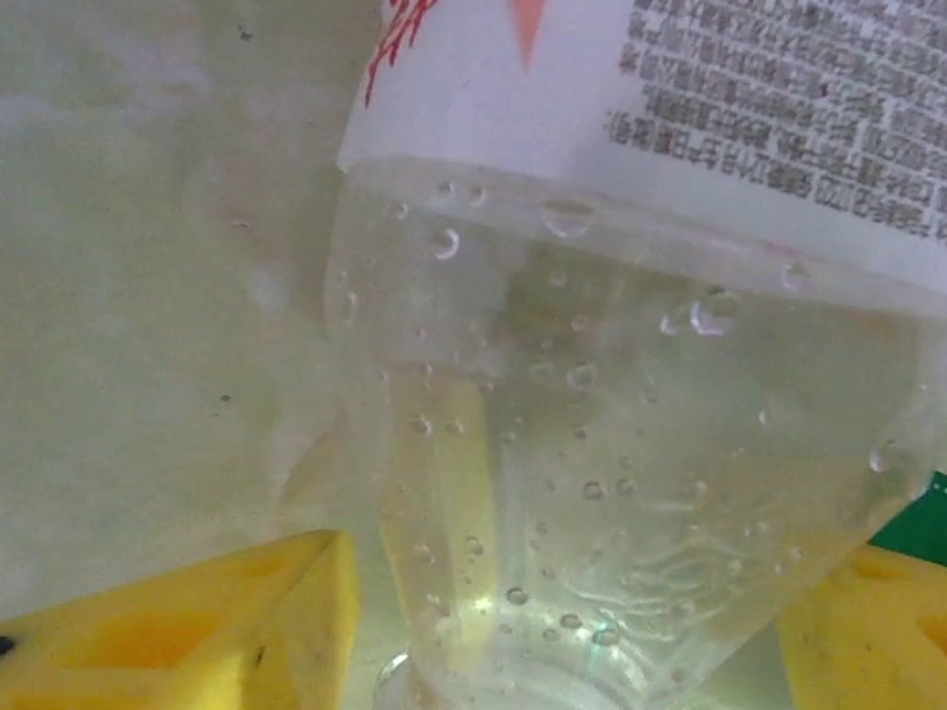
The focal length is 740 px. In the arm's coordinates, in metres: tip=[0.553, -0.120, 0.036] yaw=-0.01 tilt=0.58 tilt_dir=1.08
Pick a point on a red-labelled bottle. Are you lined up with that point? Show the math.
Red-labelled bottle: at (708, 215)
Spot straight below the gripper: (565, 520)
Gap right in the picture ~ -0.002 m
Gap up in the picture ~ 0.036 m
Picture right, in the arm's axes = (cos(yaw), sin(yaw)) = (cos(-0.01), sin(-0.01)) = (1.000, -0.010)
Picture up, in the arm's axes = (-sin(yaw), cos(yaw)) = (0.010, 1.000)
Move = gap right * picture right + gap up * picture up = -0.002 * (1.000, -0.010) + 0.036 * (0.010, 1.000) = (-0.002, 0.036) m
Goal = tip + move = (0.553, -0.120) + (-0.002, 0.036) = (0.551, -0.084) m
Length of the move = sqrt((-0.002)**2 + 0.036**2) = 0.036 m
Lined up (within 0.02 m)? 0.036 >= 0.02, so no
